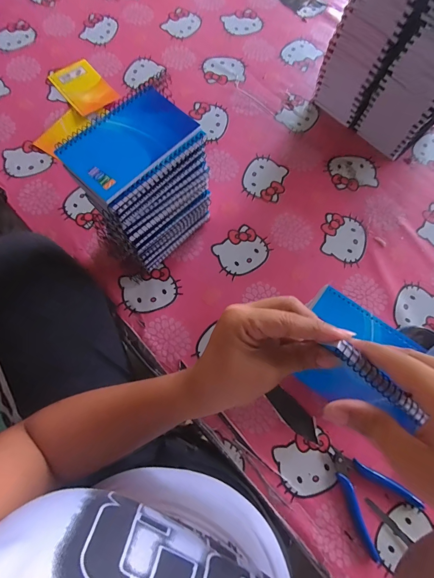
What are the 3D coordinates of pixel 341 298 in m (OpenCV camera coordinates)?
(0.150, 0.011, 0.389)

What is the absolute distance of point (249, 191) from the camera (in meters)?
0.543

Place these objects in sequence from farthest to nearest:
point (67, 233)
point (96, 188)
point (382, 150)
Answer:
point (382, 150)
point (67, 233)
point (96, 188)

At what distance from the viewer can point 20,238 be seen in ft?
1.292

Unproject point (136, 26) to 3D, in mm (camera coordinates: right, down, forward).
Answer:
(-163, -534, 658)

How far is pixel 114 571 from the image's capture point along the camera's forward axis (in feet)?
0.563

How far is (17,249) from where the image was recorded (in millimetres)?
393

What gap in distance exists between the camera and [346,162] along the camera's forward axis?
0.566 m

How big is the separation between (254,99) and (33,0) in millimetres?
519

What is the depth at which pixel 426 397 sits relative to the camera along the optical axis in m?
0.175

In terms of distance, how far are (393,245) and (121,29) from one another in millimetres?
674

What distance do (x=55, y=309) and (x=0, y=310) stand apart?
0.192ft

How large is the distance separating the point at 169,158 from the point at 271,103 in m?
0.373

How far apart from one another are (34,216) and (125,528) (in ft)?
1.555

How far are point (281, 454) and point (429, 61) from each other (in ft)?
1.822

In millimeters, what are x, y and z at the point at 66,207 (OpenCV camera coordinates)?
(-242, -131, 522)

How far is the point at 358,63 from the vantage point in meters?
0.506

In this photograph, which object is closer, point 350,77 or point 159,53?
point 350,77

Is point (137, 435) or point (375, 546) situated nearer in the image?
point (137, 435)

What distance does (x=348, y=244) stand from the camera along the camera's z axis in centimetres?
51.6

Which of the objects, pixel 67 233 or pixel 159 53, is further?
pixel 159 53

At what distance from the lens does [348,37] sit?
1.613 feet

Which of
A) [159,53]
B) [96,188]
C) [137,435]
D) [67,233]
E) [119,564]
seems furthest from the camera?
[159,53]
